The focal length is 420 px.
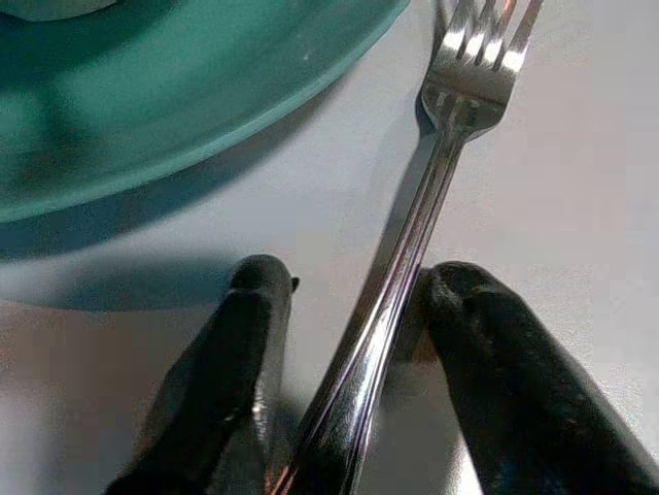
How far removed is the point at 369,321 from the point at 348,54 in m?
0.06

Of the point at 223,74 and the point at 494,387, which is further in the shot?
the point at 223,74

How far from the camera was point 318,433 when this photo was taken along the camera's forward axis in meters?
0.09

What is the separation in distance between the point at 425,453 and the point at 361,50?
3.26 inches

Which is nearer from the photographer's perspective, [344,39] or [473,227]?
[344,39]

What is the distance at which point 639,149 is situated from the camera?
0.12m

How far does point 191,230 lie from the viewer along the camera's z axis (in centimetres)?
10.5

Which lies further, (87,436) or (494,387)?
(87,436)

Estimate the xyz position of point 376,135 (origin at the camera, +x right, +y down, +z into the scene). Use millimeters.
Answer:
(13, -29, 114)

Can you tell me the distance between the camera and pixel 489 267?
0.340 ft

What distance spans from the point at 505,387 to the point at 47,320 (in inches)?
3.85

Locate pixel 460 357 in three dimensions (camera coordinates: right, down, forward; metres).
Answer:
(0.025, 0.022, 0.080)

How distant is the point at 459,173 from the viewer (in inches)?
4.36

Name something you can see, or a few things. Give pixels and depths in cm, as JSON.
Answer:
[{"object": "teal plate", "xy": [154, 102], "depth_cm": 10.1}]

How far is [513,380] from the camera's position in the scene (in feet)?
0.21

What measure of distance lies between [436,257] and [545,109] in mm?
56

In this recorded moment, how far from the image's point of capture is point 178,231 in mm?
105

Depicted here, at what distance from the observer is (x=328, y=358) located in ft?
0.31
